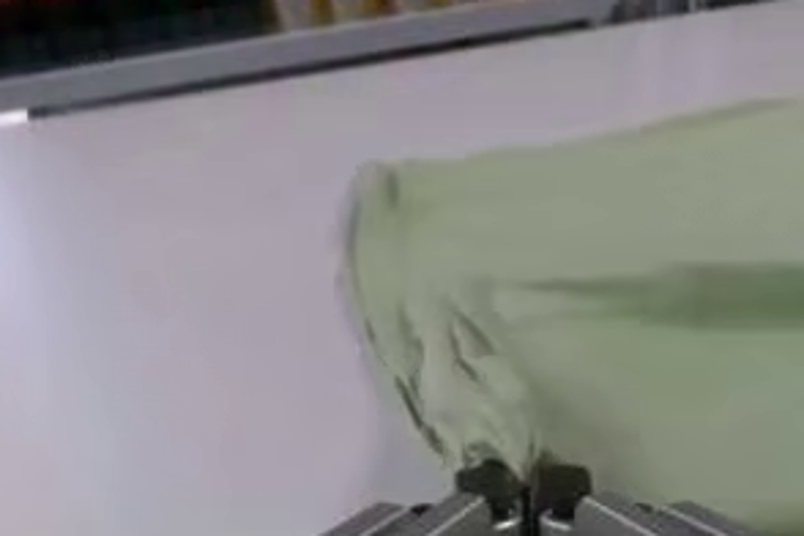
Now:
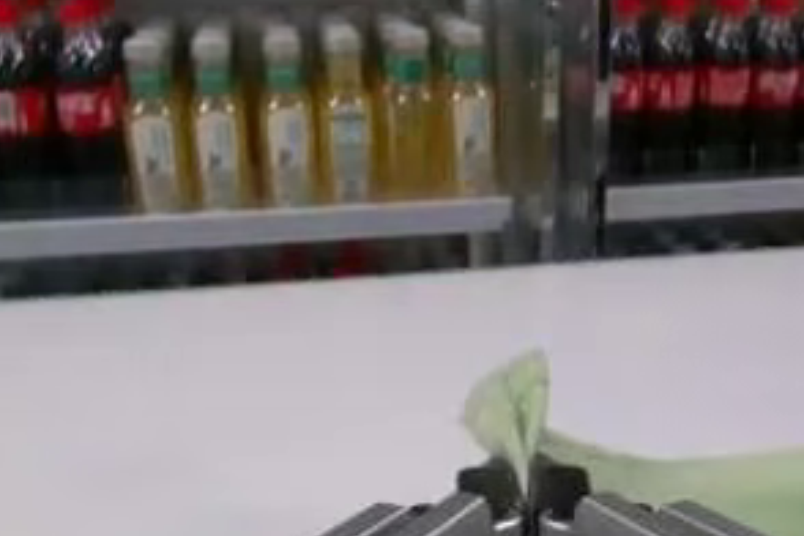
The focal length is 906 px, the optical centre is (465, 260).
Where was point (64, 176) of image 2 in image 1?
[212, 5]
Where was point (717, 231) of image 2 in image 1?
out of view
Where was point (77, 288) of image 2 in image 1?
hidden
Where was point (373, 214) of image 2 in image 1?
[486, 11]
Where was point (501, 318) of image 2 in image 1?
[568, 69]
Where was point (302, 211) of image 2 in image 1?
[422, 15]
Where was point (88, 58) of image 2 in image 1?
out of view
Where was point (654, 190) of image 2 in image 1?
out of view
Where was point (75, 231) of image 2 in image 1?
[229, 53]
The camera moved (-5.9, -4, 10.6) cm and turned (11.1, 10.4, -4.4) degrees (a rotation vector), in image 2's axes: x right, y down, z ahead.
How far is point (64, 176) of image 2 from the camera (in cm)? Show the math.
Match in image 1: (212, 5)
Lens distortion: small
With the camera's turn undone = (212, 5) rotated by (-11.1, -10.4, 4.4) degrees = (51, 151)
Shift in y = 151 - 176 = -25 px
Pixels from centre = 151 - 260 = -109 px
Depth = (focal length * move down - pixels from centre * move ahead) / shift = (906 * (-4) - (-109) * 10.6) / (-25) = (-3624 - (-1155.4)) / (-25) = -2468.6 / (-25) = 98.7 cm
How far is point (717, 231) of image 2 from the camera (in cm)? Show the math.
Match in image 1: out of view, so can't triangulate
Estimated depth ~ 136.4 cm
